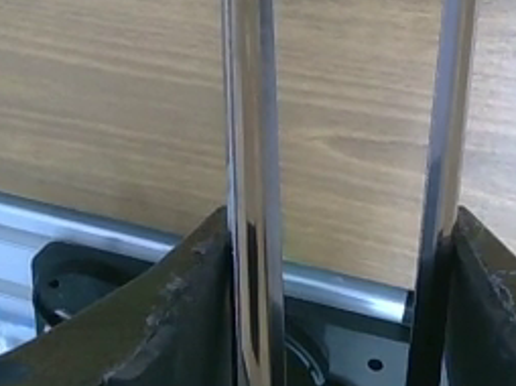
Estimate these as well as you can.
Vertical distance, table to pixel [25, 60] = 0 mm.
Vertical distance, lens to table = 252 mm.
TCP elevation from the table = 127 mm.
